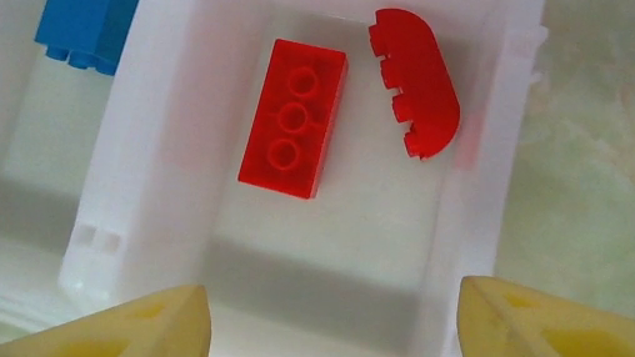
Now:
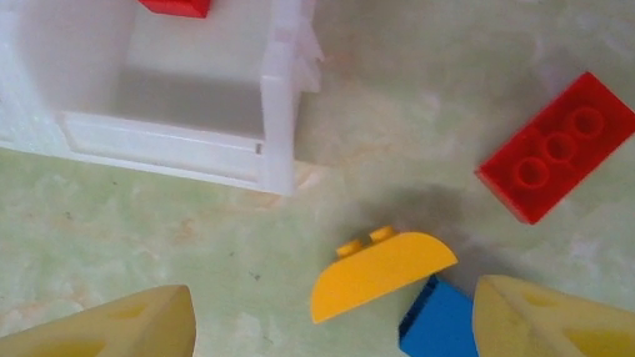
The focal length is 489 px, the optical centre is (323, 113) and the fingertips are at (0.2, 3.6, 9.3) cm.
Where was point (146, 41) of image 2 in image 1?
[240, 214]
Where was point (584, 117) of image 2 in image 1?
out of view
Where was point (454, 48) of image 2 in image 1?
[609, 267]
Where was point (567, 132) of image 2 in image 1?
out of view
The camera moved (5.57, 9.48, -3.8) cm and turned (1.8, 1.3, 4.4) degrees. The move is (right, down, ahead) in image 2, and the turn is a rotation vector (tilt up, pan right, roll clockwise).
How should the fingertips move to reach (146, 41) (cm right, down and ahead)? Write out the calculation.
In image 1: (240, 214)
Lens distortion: small
Corrected for the turn = (240, 214) rotated by (-1.8, -1.3, -4.4) degrees = (237, 237)
Disparity in y = 237 - 41 = 196 px
Pixels from centre = 237 - 113 = 124 px
Depth = (focal length × move down - pixels from centre × move ahead) / disparity = (489 × 9.48 - 124 × (-3.8)) / 196 = (4635.72 - (-471.2)) / 196 = 5106.92 / 196 = 26.1 cm
Right of the camera = (x - centre x) × depth / focal length = (146 - 323) × 26.1 / 489 = -9.4 cm
Down from the camera = (y - centre y) × depth / focal length = (41 - 113) × 26.1 / 489 = -3.8 cm
From the fingertips = (right, down, depth) - fingertips = (-9.4, -3.8, 26.1) - (0.2, 3.6, 9.3) = (-9.6, -7.4, 16.8) cm
Between the fingers? no
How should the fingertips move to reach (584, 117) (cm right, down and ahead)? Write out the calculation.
In image 1: out of view, so can't triangulate
Depth by eye ≈ 20.7 cm
Right of the camera ≈ 11.2 cm
Down from the camera ≈ 0.2 cm
From the fingertips = (right, down, depth) - fingertips = (11.2, 0.2, 20.7) - (0.2, 3.6, 9.3) = (11.0, -3.4, 11.4) cm
Between the fingers? no
